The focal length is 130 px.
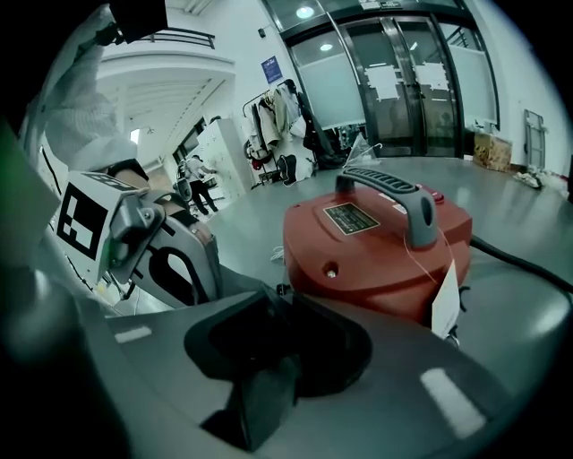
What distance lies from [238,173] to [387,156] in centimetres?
280.3

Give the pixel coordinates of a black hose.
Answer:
[523, 265]

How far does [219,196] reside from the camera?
3531 mm

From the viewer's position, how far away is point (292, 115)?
5.333ft

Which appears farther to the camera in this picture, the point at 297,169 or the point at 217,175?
the point at 217,175

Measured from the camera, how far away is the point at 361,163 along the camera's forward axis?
1.72m

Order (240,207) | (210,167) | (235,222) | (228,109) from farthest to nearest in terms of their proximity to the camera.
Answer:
1. (210,167)
2. (228,109)
3. (240,207)
4. (235,222)

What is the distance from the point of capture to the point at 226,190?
3.06 meters

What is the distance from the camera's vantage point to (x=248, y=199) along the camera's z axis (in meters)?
2.05

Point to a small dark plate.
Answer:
[351, 218]

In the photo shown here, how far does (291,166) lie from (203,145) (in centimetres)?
223.8

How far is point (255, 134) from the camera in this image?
81.21 inches

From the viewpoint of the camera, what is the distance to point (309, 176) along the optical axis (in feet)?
6.41

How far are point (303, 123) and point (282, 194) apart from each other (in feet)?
3.69

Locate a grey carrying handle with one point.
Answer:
[394,192]

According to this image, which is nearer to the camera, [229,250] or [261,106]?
[229,250]

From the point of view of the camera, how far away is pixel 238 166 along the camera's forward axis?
2583 mm

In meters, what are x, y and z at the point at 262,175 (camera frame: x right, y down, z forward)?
(-0.457, -1.066, 2.739)

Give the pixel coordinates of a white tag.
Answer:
[445, 304]

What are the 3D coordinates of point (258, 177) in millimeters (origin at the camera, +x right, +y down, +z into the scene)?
(-590, -1078, 2927)

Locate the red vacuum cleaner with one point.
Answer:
(376, 242)

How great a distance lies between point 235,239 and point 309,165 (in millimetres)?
1566
